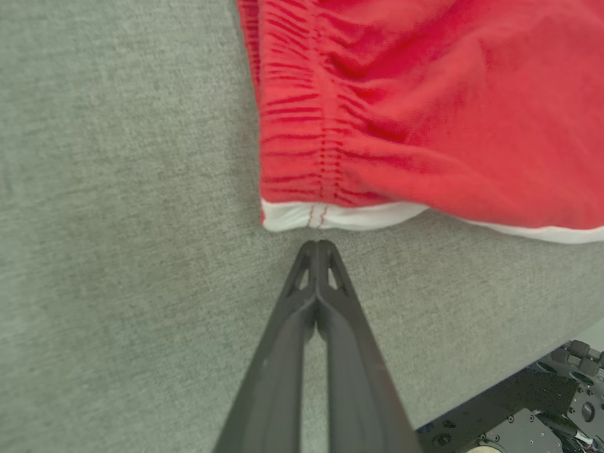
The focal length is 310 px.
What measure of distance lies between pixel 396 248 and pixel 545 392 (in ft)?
1.31

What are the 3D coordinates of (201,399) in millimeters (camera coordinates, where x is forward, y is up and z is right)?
(92, -51, -30)

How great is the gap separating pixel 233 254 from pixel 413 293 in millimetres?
66

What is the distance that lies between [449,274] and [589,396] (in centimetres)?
39.4

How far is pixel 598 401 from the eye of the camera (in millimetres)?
334

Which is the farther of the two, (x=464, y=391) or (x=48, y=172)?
(x=464, y=391)

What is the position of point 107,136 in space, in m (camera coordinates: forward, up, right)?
(0.087, 0.026, -0.055)

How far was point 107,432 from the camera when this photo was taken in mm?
86

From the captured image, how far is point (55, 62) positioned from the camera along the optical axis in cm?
8.5

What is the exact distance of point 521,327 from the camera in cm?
13.3

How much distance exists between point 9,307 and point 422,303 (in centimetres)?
12.7

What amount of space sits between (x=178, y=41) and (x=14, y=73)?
0.149ft

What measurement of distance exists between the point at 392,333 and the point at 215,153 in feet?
0.28

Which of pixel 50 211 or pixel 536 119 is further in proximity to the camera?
pixel 536 119

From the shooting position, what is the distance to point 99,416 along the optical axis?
0.09 m

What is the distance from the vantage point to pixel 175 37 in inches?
3.66

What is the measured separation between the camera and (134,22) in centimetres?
9.0

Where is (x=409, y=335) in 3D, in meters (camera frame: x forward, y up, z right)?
(0.112, -0.040, 0.039)

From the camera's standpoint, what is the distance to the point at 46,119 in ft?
0.27

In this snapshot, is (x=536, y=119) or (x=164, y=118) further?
(x=536, y=119)

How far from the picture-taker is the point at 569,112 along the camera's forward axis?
0.430 ft
